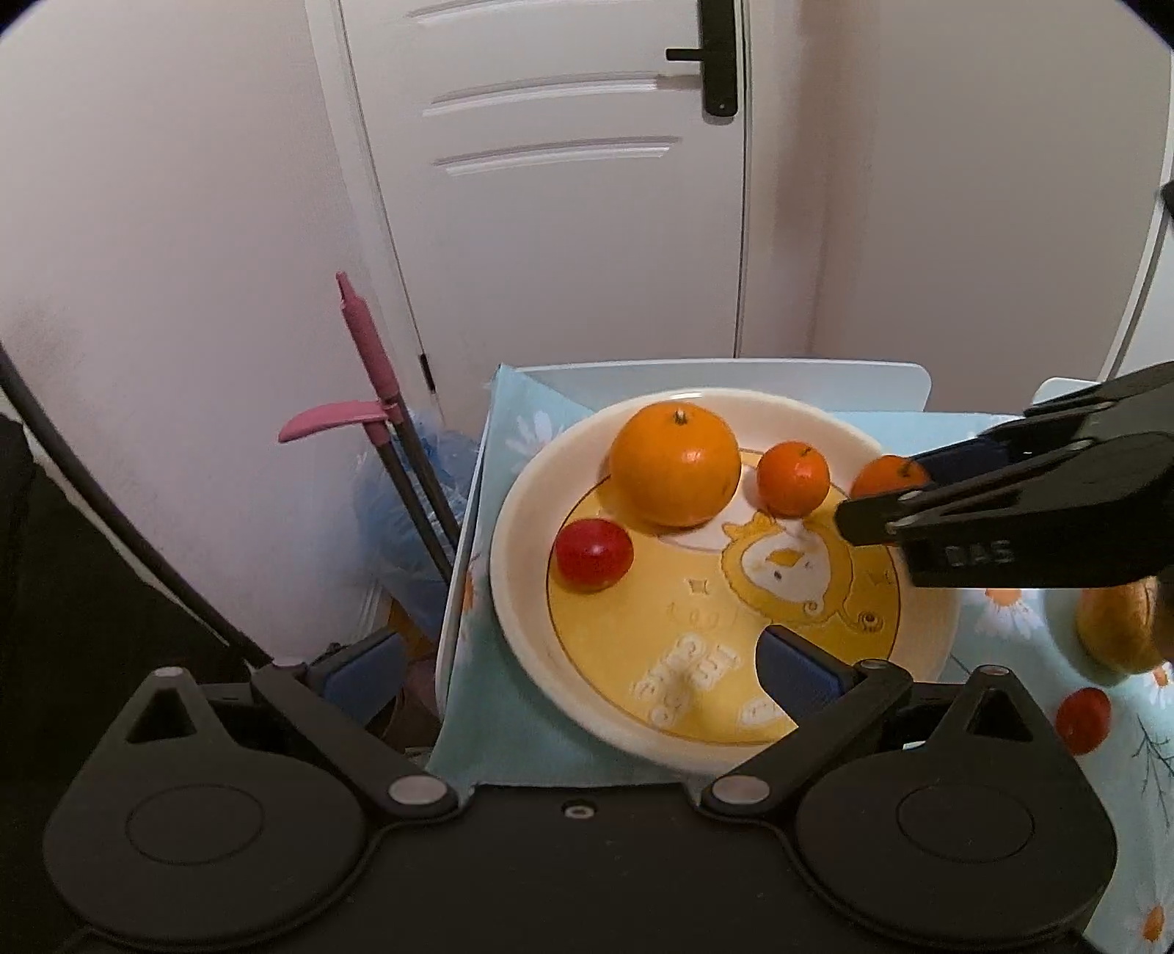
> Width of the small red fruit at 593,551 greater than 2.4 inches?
no
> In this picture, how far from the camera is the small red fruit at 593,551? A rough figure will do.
9 inches
